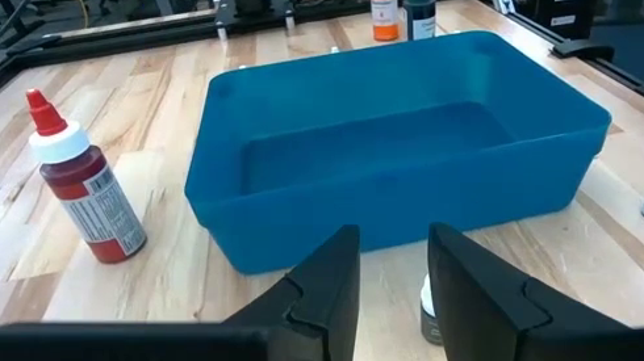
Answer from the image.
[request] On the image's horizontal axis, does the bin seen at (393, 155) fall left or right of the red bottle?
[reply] Right
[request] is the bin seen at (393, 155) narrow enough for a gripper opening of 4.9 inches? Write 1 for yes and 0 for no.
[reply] 0
